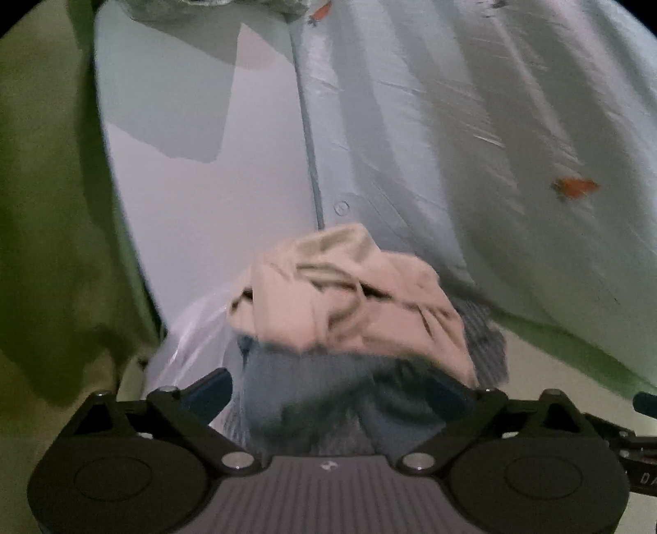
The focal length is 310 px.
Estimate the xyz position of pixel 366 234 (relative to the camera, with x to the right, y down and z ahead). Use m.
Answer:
(0.051, -0.080, 0.387)

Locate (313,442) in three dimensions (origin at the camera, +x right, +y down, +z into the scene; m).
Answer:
(-0.011, 0.114, 0.222)

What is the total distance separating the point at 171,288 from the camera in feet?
1.237

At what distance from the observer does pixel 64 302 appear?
0.279 metres

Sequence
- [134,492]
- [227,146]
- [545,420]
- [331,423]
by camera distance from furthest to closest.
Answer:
[227,146], [331,423], [545,420], [134,492]

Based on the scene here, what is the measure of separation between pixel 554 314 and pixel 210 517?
0.550 metres

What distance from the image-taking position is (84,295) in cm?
30.4

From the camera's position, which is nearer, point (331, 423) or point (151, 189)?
point (331, 423)

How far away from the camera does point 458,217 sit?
43.4 cm

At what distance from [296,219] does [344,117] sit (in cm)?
20.4

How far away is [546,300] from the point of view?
410 millimetres

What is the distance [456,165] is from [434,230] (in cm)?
12.3

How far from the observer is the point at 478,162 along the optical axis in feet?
1.177

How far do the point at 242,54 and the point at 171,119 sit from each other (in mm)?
177

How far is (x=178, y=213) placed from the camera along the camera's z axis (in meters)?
0.362

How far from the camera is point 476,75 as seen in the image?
287mm

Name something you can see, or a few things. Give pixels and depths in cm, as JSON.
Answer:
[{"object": "white sheet", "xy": [197, 197], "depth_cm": 38.1}]

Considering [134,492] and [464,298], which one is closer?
[134,492]
